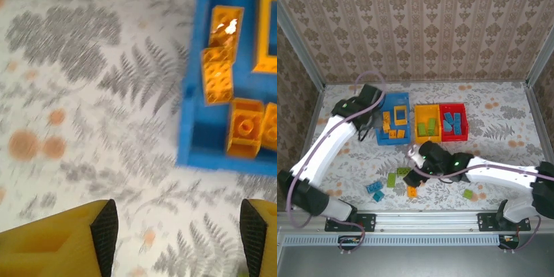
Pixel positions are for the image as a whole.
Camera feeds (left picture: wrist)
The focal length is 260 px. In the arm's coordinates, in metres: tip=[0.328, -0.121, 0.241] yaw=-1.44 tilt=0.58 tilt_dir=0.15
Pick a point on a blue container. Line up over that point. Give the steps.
Blue container: pixel (258, 161)
Spot straight below the gripper: (179, 168)
Offset right in the picture ~ 0.080 m
Offset up in the picture ~ 0.010 m
Picture right, in the arm's axes = (cos(yaw), sin(yaw)) = (cos(-1.44), sin(-1.44)) = (0.130, -0.991)
Picture up, in the arm's axes = (-sin(yaw), cos(yaw)) = (0.991, 0.130)
Move = offset right * picture right + offset up * picture up = 0.080 * (0.130, -0.991) + 0.010 * (0.991, 0.130) = (0.020, -0.078) m
New position = tip + move = (0.328, -0.121) + (0.020, -0.078) = (0.348, -0.199) m
Distance to move = sqrt(0.020**2 + (-0.078)**2) = 0.081 m
Lined up to begin with (within 0.02 m)? 0.081 >= 0.02, so no
